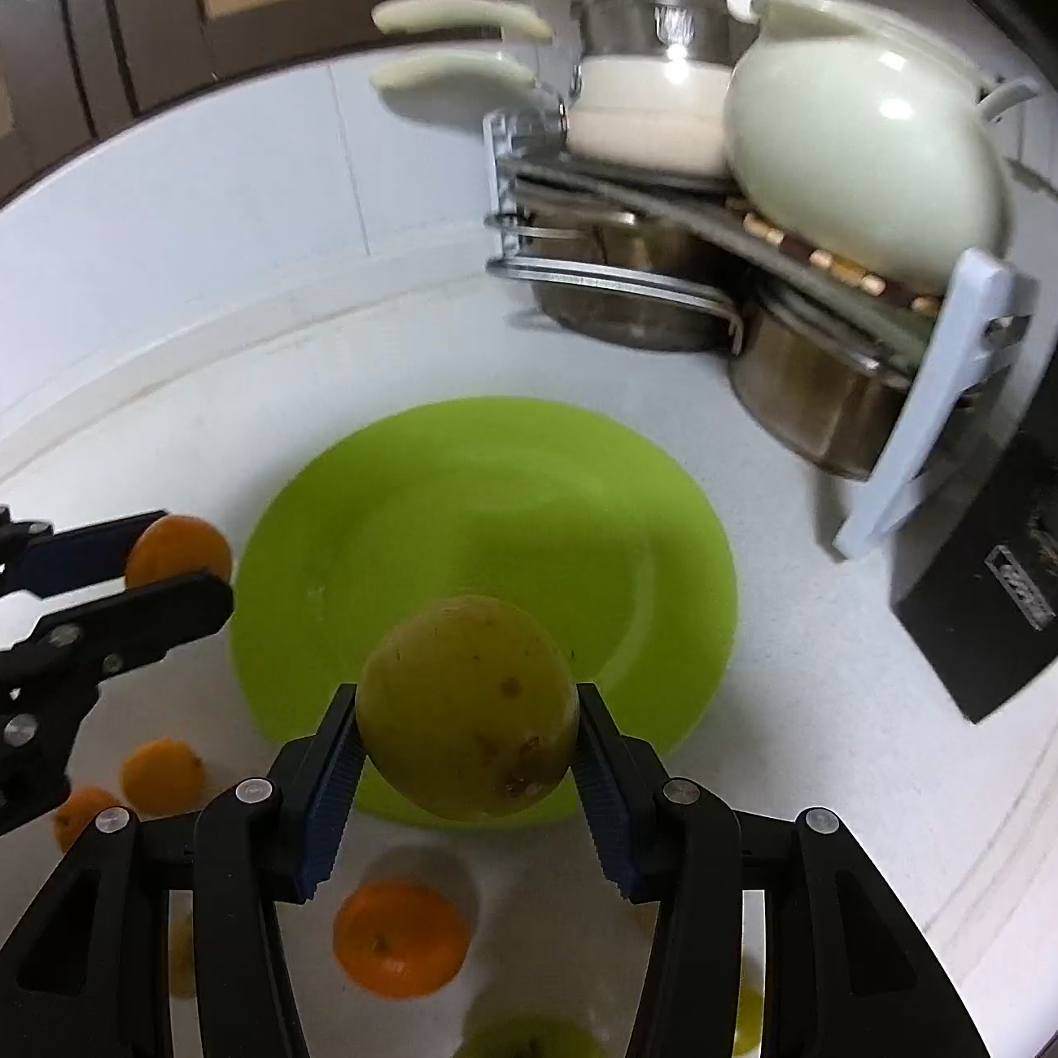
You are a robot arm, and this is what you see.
Query: Looking at the picture, is the large yellow-green fruit located at <465, 699> down or up from the green plate located at <547, 509>? Just say which.
[A] down
[B] up
Result: [A] down
Query: Depth check: is the large yellow-green fruit located at <465, 699> closer to or farther from the camera than the green plate located at <547, 509> is? Choose closer or farther.
[A] farther
[B] closer
Result: [B] closer
Query: Is the width of the large yellow-green fruit located at <465, 699> too great for fingers that open to 2.2 centimetres?
[A] Yes
[B] No
Result: [A] Yes
